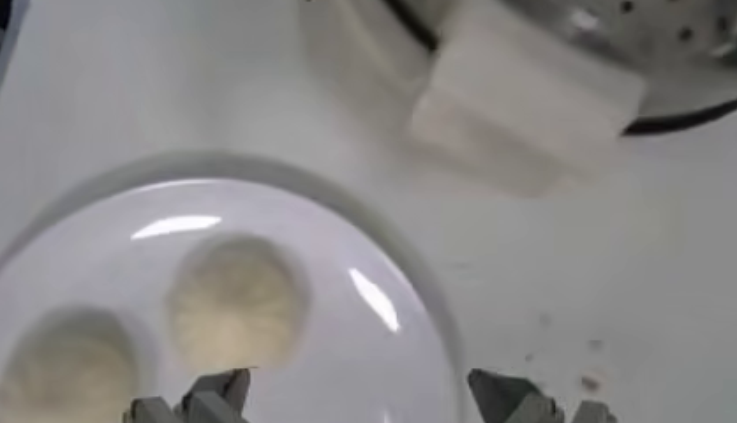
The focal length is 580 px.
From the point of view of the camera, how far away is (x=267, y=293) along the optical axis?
0.38 metres

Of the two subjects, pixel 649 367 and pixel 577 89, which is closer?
pixel 577 89

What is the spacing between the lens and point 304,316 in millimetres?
379

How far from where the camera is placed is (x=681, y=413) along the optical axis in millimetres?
437

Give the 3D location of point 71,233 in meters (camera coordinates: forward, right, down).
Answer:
(0.341, -0.182, 0.013)

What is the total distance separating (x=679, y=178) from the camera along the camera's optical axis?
0.47m

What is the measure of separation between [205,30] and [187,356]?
22.4 centimetres

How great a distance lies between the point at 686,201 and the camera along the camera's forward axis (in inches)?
18.46

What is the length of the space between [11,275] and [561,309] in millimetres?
370

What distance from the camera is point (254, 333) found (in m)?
0.37

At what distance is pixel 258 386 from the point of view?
0.37 m

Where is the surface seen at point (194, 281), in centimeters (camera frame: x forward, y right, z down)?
(36.6, -11.3, 4.5)

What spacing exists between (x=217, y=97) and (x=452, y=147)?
7.34 inches

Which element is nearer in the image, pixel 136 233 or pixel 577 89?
pixel 577 89

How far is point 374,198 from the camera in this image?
0.41m

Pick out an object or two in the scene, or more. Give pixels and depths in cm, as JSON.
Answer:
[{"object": "plate", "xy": [346, 358], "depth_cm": 38.1}, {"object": "baozi", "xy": [233, 300], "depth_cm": 37.1}]

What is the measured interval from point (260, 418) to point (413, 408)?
0.10m
